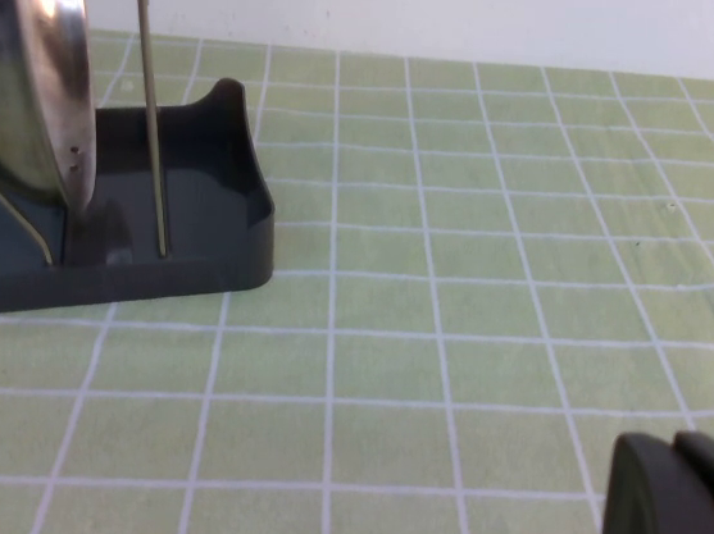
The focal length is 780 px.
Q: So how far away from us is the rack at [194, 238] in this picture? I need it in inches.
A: Close to 15.2 in.
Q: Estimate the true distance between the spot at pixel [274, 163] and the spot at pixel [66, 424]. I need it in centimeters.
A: About 20.0 cm, straight-line.
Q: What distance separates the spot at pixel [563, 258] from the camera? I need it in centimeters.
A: It's about 40.3 cm away.
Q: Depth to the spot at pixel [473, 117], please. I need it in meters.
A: Looks like 0.505 m.
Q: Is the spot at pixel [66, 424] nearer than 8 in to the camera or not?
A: nope
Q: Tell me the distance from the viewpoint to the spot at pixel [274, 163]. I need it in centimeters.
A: I'd estimate 44.3 cm.
